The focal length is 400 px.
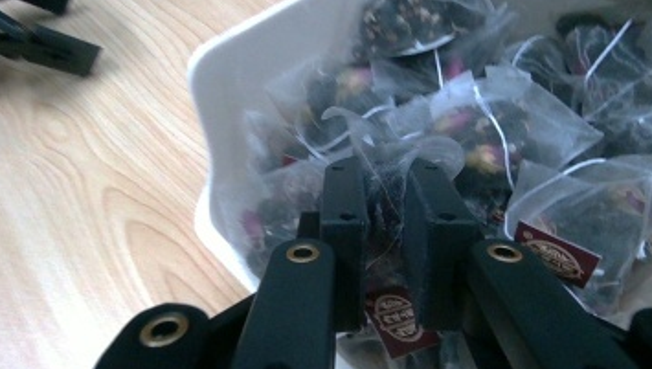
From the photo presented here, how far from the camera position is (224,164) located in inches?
5.66

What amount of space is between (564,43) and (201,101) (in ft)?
0.42

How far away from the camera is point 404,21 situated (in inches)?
5.39

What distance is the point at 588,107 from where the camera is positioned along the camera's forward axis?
118mm

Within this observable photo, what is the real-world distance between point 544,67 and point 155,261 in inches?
7.39

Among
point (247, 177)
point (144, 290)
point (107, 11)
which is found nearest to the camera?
point (247, 177)

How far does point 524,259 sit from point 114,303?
0.18m

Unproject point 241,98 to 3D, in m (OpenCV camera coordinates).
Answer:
(-0.028, -0.029, 0.134)

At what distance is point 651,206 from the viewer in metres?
0.08

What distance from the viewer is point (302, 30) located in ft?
0.45

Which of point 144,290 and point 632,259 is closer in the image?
point 632,259

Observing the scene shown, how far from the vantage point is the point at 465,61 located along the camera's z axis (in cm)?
14.1

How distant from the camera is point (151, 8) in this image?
1.109ft

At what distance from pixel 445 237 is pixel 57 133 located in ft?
0.86

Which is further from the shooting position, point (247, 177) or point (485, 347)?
point (247, 177)

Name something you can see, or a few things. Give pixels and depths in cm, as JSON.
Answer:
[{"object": "dark red tag", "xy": [397, 318], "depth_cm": 9.0}, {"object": "tea bag", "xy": [390, 217], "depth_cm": 9.4}]

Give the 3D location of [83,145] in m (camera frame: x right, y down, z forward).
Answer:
(-0.147, -0.024, 0.246)

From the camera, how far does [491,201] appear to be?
91 millimetres
